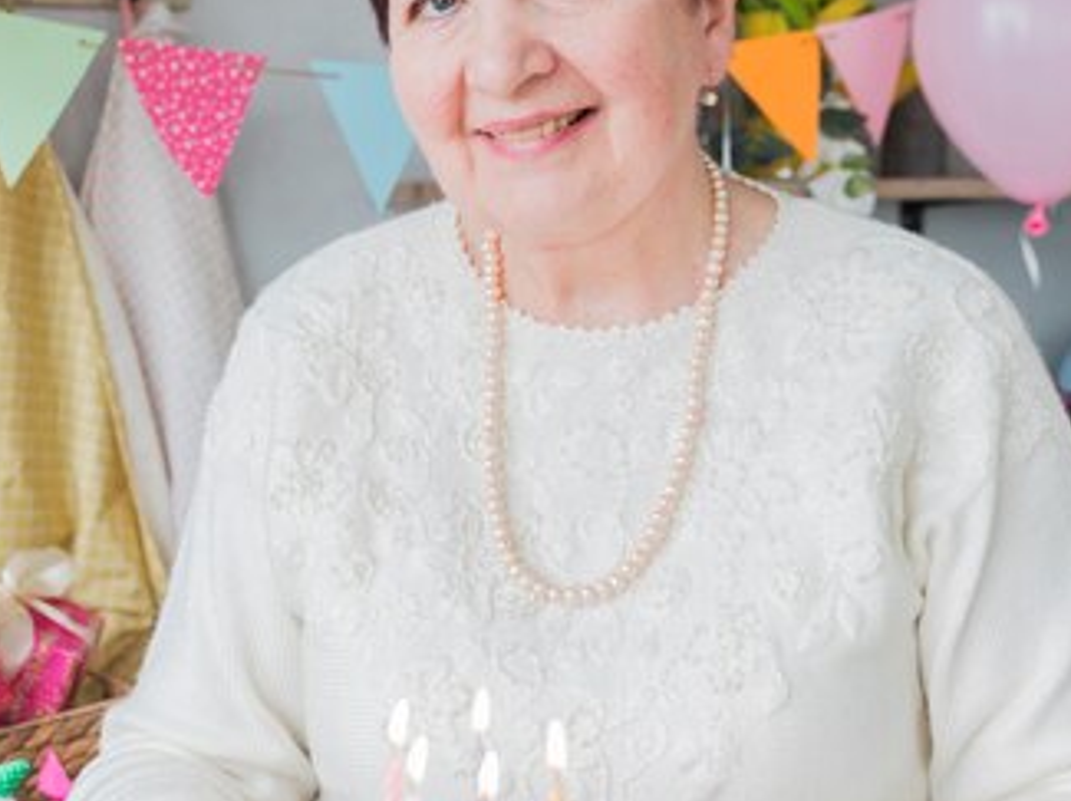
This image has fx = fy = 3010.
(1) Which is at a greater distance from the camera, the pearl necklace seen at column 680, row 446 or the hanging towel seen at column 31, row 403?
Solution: My answer is the hanging towel.
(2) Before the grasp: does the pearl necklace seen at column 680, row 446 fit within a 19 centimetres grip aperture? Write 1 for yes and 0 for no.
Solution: 1
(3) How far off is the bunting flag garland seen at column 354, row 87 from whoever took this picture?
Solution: Estimated at 202.0 centimetres.
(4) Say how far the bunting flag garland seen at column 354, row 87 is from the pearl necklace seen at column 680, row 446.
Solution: approx 68.9 centimetres
